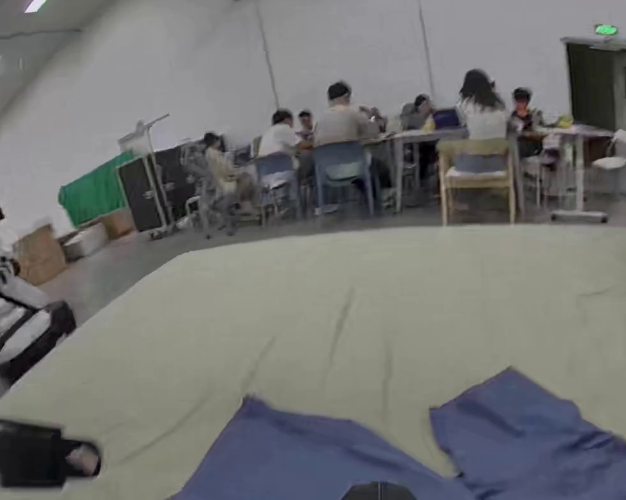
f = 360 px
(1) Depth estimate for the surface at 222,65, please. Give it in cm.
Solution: 630.7 cm.
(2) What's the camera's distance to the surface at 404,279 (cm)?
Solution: 86.7 cm.
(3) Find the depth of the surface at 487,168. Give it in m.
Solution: 2.512 m.
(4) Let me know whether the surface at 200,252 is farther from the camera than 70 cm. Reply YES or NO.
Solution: YES.
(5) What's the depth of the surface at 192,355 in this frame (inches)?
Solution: 30.1 in.
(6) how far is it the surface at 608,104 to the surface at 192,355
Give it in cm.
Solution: 721.1 cm.
